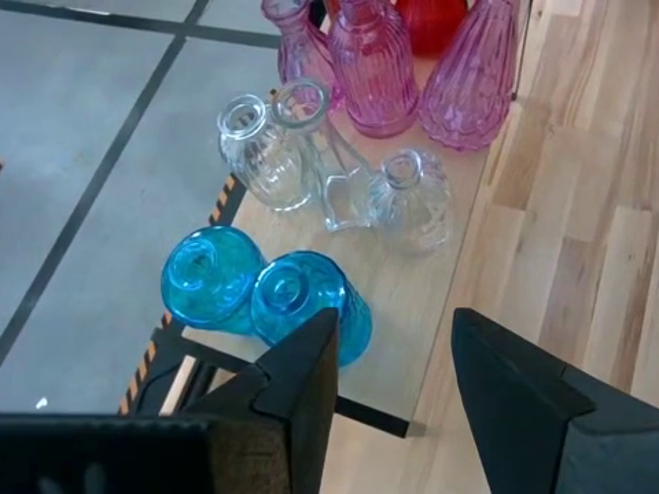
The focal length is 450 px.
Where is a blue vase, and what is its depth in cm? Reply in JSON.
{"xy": [216, 262], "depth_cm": 27.8}
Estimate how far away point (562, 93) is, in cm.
53.8
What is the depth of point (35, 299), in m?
1.626
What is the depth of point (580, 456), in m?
0.058
